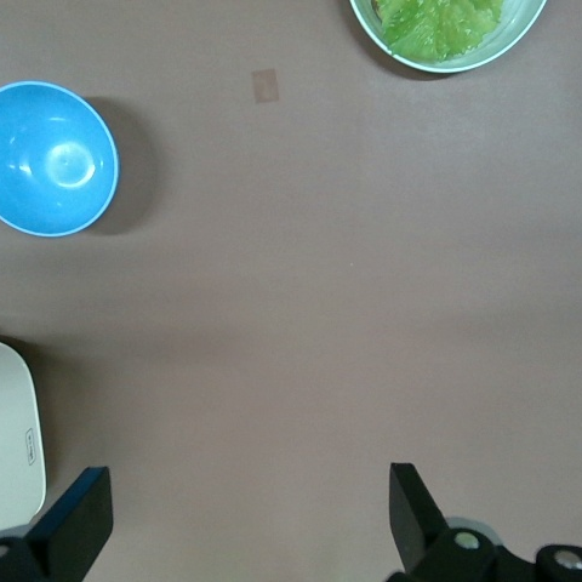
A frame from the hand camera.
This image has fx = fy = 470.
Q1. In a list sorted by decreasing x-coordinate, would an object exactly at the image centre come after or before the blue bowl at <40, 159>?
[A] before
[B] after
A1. [A]

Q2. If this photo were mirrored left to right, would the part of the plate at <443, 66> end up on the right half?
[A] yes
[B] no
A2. [B]

